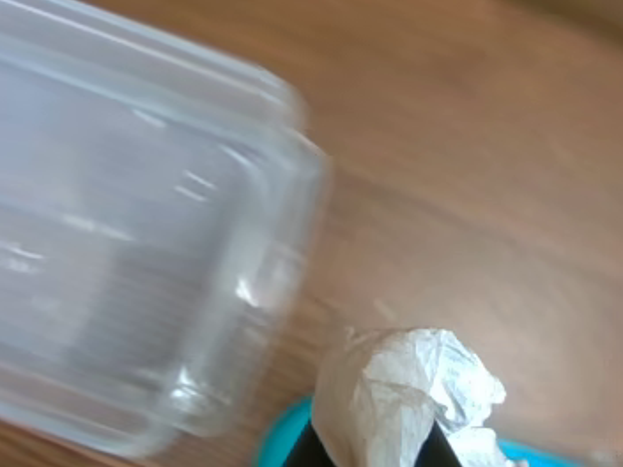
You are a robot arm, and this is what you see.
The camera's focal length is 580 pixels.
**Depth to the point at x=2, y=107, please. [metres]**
0.393 m

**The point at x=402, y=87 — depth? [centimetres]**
38.5 cm

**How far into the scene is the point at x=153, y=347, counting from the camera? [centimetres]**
35.9 cm

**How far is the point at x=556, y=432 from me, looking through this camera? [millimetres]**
339 mm

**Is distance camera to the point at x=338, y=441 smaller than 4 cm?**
Nope

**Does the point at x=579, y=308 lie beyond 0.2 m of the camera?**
Yep

